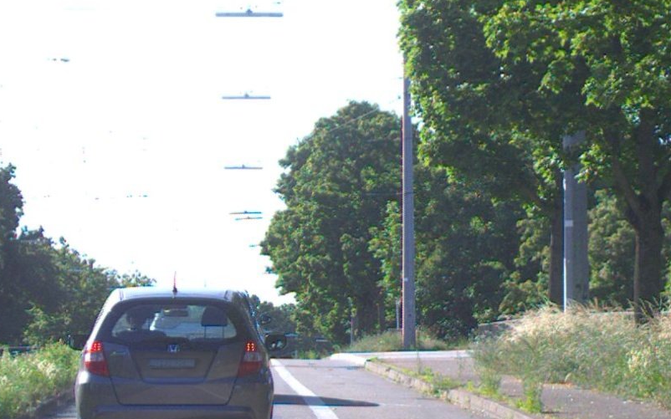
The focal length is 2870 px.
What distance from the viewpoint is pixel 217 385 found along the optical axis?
23.1m

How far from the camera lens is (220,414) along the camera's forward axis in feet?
75.8

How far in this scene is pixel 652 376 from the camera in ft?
120

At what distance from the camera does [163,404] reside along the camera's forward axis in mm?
23106

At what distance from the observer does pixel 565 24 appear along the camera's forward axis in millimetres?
35418

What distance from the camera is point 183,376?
23135 millimetres

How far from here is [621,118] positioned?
42938 mm

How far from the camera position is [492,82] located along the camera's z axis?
44.4 meters
